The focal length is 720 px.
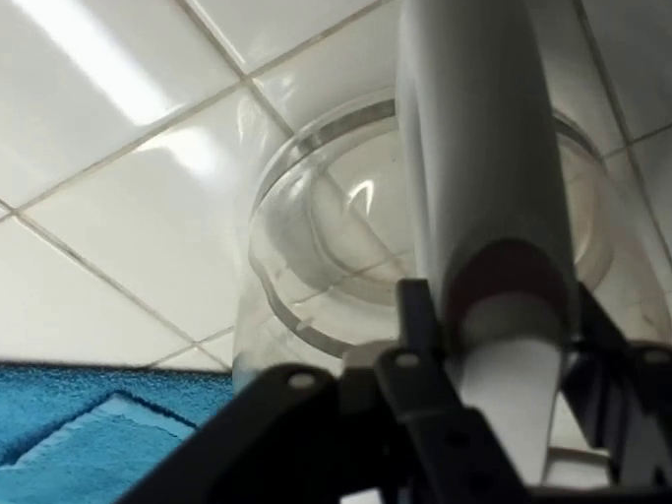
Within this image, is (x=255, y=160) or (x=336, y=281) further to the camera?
(x=336, y=281)

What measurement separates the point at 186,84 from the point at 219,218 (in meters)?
0.064

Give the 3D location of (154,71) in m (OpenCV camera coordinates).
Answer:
(-0.061, -0.061, 0.246)

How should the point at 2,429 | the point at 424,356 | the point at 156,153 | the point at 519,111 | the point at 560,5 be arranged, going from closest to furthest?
the point at 424,356
the point at 519,111
the point at 560,5
the point at 156,153
the point at 2,429

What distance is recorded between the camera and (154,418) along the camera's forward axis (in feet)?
1.243

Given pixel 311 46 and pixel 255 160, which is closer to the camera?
pixel 311 46

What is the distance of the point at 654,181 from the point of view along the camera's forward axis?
0.303 metres

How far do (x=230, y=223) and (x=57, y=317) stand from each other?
9.8 centimetres

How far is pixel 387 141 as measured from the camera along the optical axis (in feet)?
0.878

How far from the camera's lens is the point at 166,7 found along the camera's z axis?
22.9 cm

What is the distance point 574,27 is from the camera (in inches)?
9.68

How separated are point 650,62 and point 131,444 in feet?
1.031

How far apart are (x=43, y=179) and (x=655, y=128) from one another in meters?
0.238

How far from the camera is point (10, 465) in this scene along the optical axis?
0.392 metres

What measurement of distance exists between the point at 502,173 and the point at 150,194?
0.570 feet

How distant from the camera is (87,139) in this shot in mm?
264

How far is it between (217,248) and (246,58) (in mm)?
93

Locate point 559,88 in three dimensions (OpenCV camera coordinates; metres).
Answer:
(0.083, -0.061, 0.264)

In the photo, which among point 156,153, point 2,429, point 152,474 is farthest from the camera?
point 2,429

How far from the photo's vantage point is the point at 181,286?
1.063ft

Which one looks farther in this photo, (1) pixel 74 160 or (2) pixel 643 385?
(1) pixel 74 160

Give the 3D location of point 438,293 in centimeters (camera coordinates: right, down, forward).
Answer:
(2.1, 0.9, 14.8)

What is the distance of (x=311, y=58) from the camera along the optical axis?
24.6cm
